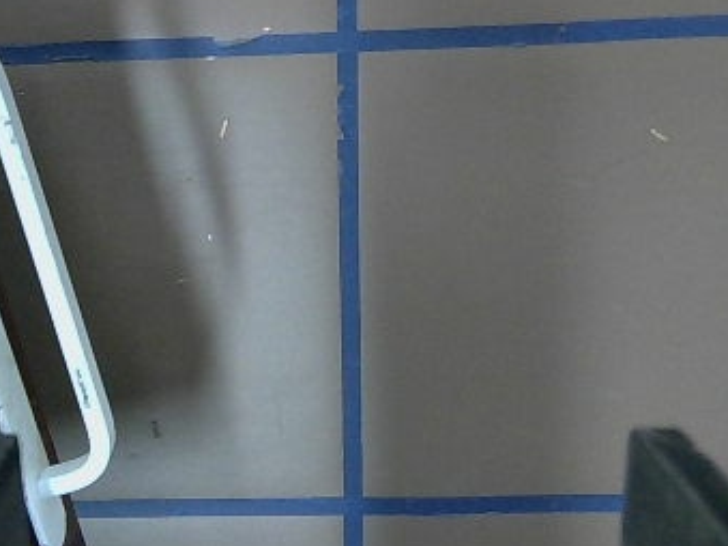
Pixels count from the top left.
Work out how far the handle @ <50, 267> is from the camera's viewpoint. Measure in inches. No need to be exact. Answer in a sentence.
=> The distance from the camera to the handle @ <50, 267> is 13 in.
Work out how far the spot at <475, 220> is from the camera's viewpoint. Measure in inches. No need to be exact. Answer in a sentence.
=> The range from the camera to the spot at <475, 220> is 19 in.
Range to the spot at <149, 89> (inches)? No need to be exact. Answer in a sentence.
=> The spot at <149, 89> appears at a camera distance of 18 in.
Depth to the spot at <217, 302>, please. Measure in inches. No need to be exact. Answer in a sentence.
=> The depth of the spot at <217, 302> is 19 in.
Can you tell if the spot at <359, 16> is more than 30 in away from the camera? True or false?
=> false
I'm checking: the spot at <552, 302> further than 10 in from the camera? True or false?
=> true
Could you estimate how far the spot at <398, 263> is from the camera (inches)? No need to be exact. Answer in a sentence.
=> The image puts the spot at <398, 263> at a depth of 19 in.
